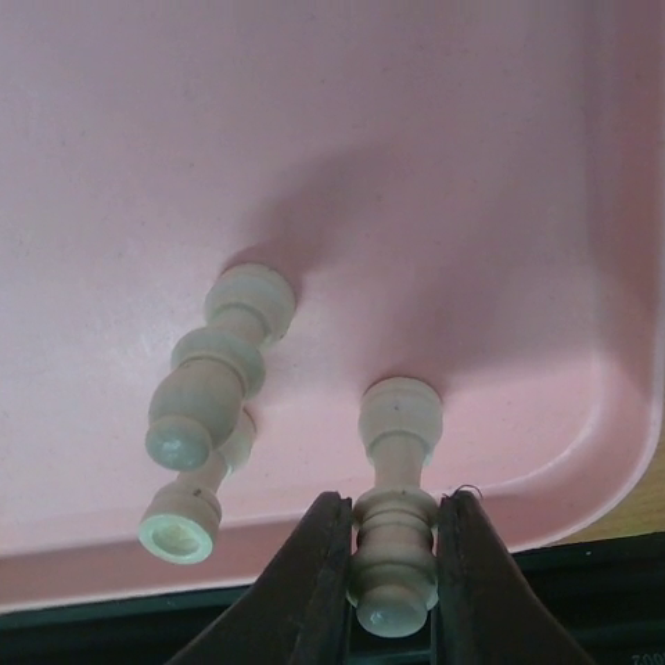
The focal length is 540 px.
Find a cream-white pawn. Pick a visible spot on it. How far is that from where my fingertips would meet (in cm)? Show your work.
Where the fingertips would meet: pixel (397, 523), depth: about 9.5 cm
Cream-white pawn: pixel (392, 592), depth: about 7.8 cm
Ahead = object depth - fingertip depth = 7.8 - 9.5 = -1.7 cm
Right of the fingertips: about -0.1 cm
Down from the fingertips: about 0.4 cm
Total distance = sqrt(ahead^2 + right^2 + down^2) = sqrt((-1.7)^2 + (-0.1)^2 + 0.4^2) = 1.7 cm
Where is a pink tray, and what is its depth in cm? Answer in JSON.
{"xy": [450, 169], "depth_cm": 9.2}
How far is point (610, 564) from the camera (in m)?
0.17
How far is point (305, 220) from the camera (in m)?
0.10
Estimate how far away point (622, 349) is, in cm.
10.5
